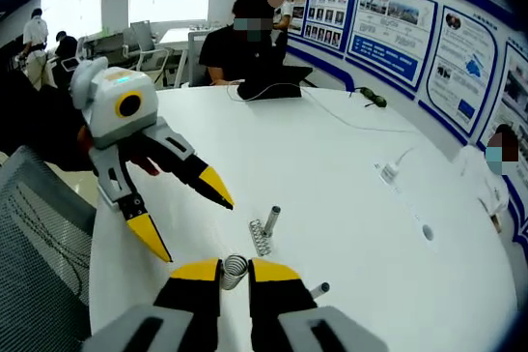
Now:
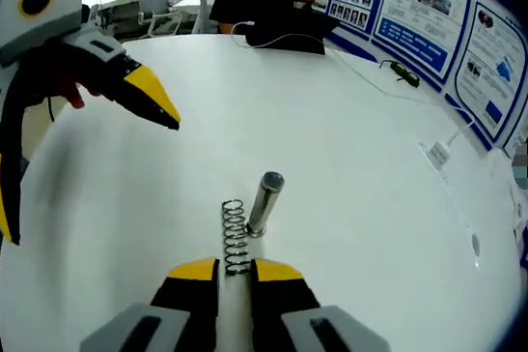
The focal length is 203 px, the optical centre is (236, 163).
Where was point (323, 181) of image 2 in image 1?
[302, 204]
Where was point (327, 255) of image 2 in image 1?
[307, 243]
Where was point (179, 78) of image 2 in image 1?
[197, 138]
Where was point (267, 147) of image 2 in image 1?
[267, 187]
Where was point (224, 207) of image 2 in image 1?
[251, 224]
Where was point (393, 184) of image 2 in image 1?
[349, 199]
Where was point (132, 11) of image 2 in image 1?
[116, 43]
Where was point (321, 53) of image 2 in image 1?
[299, 96]
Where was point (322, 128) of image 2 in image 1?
[300, 169]
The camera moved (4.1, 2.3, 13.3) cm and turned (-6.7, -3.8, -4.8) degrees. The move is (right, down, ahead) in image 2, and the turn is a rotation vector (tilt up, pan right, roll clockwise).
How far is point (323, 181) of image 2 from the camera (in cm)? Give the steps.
Same point in image 1: (302, 204)
Lens distortion: too large to triangulate
Depth ≈ 17.4 cm
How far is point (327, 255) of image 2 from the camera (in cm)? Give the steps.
Same point in image 1: (307, 243)
Lens distortion: too large to triangulate
Depth ≈ 12.7 cm
